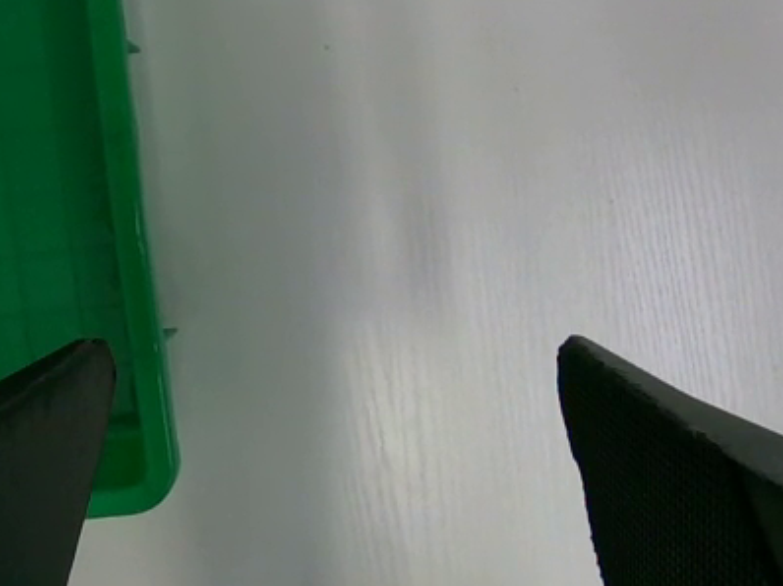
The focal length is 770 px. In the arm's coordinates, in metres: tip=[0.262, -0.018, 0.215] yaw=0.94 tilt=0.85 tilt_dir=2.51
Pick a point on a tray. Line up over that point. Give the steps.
Tray: at (120, 179)
Where the gripper would land: (331, 293)
Gap right in the picture ≈ -0.083 m
Gap up in the picture ≈ 0.049 m
Picture right, in the arm's axes = (cos(yaw), sin(yaw)) = (cos(0.94), sin(0.94)) = (0.590, 0.808)
Picture up, in the arm's axes = (-sin(yaw), cos(yaw)) = (-0.808, 0.590)
Move = gap right × picture right + gap up × picture up = -0.083 × (0.590, 0.808) + 0.049 × (-0.808, 0.590) = (-0.089, -0.038) m
Target = tip + move = (0.262, -0.018) + (-0.089, -0.038) = (0.173, -0.056) m
Distance to move = √((-0.089)² + (-0.038)²) = 0.097 m
Lined up before the move (within 0.02 m)? 0.097 ≥ 0.02, so no
